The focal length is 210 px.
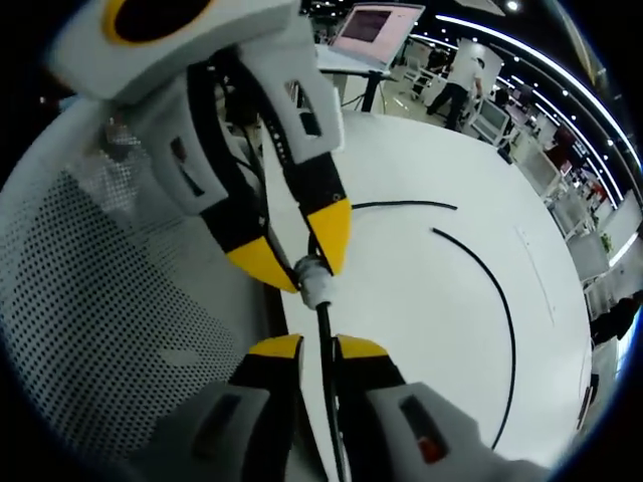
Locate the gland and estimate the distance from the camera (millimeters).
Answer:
[312,282], 109 millimeters

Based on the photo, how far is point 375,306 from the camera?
0.737 feet

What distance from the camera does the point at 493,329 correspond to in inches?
8.66

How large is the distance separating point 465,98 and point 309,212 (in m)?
3.903

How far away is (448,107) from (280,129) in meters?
4.365

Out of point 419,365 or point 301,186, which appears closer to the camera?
point 301,186

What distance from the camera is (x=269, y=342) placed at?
9.1 centimetres

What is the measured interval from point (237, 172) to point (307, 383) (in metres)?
0.190

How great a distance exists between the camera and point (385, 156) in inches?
15.58

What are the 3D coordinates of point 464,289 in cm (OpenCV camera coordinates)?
(20.9, 6.7, 25.2)

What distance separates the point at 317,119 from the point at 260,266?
0.226ft

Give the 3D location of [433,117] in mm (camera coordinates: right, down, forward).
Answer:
(2070, -2311, 2993)

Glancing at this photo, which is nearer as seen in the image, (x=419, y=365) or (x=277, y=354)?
(x=277, y=354)

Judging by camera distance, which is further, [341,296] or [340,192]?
[341,296]

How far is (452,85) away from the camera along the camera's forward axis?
2190 mm

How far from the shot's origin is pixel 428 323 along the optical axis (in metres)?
0.220

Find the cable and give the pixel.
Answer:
(507, 313)

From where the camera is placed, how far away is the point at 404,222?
30.0 cm

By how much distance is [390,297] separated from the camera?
23.3 cm
